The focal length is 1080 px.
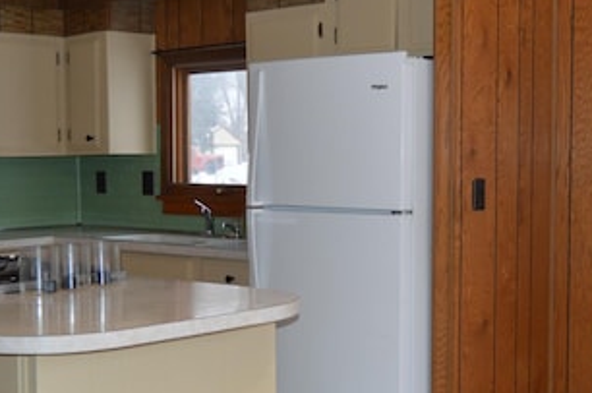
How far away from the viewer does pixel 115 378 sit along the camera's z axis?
273cm

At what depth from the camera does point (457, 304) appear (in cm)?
389

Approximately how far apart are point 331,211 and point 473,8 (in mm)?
886

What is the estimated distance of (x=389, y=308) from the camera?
12.7ft

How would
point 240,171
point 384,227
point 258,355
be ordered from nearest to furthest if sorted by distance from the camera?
point 258,355
point 384,227
point 240,171

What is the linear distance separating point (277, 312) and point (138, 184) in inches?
128

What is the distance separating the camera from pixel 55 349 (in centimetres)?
243

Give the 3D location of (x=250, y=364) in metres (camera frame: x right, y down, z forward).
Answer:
(-0.13, 0.49, 3.10)

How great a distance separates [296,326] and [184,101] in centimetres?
213

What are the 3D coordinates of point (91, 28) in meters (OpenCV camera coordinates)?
(-1.10, -0.90, 5.81)

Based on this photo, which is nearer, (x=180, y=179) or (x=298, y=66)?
(x=298, y=66)

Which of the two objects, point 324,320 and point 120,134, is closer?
point 324,320

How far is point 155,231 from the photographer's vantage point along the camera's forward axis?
5.90 m

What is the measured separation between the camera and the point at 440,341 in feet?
12.7

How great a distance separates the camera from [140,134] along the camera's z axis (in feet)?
19.2

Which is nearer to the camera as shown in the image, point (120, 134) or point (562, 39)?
point (562, 39)

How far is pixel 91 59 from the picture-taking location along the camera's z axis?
580cm

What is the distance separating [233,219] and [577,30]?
2044 millimetres

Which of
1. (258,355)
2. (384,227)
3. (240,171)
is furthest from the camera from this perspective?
(240,171)

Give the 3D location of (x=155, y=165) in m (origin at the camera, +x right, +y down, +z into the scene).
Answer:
(-0.78, -0.17, 5.98)

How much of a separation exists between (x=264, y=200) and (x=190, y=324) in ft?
5.08

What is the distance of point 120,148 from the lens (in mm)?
5752

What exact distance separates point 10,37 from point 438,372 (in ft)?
10.2
